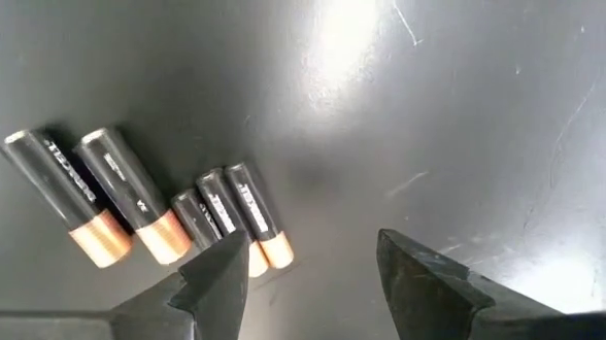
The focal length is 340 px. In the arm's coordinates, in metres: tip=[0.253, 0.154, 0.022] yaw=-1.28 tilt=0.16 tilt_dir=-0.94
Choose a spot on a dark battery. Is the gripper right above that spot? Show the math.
Dark battery: at (245, 183)
Spot straight below the gripper: (296, 212)
Error right in the picture ≈ -0.020 m
Error up in the picture ≈ 0.016 m
Picture right, in the arm's axes = (cos(yaw), sin(yaw)) = (cos(-1.28), sin(-1.28)) = (0.287, -0.958)
Picture up, in the arm's axes = (-sin(yaw), cos(yaw)) = (0.958, 0.287)
Move = error right × picture right + error up × picture up = -0.020 × (0.287, -0.958) + 0.016 × (0.958, 0.287) = (0.010, 0.024) m
Goal = tip + move = (0.253, 0.154) + (0.010, 0.024) = (0.263, 0.178) m
Length of the move = √(0.010² + 0.024²) = 0.026 m
Lined up (within 0.02 m)? 0.026 ≥ 0.02, so no
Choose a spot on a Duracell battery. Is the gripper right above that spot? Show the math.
Duracell battery: at (30, 148)
Spot straight below the gripper: (296, 212)
Error right in the picture ≈ -0.087 m
Error up in the picture ≈ 0.030 m
Picture right, in the arm's axes = (cos(yaw), sin(yaw)) = (cos(-1.28), sin(-1.28)) = (0.287, -0.958)
Picture up, in the arm's axes = (-sin(yaw), cos(yaw)) = (0.958, 0.287)
Move = error right × picture right + error up × picture up = -0.087 × (0.287, -0.958) + 0.030 × (0.958, 0.287) = (0.004, 0.092) m
Goal = tip + move = (0.253, 0.154) + (0.004, 0.092) = (0.257, 0.246) m
Length of the move = √(0.004² + 0.092²) = 0.092 m
Lined up (within 0.02 m)? 0.092 ≥ 0.02, so no
